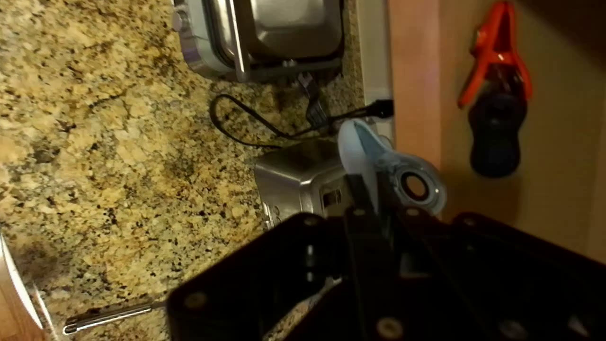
Of the surface at 560,225 and the surface at 25,302, the lower depth value goes to the surface at 560,225.
The surface at 556,216 has a depth from the camera of 38 centimeters.
The distance separating the surface at 47,76 and the surface at 25,302 is roughly 36 centimeters.
The surface at 460,129 lies at roughly 25 centimeters from the camera.
The distance between the lens and the surface at 47,76 is 52 centimeters.
The direct distance between the surface at 560,225 and the surface at 556,216 works out to 2 centimeters.
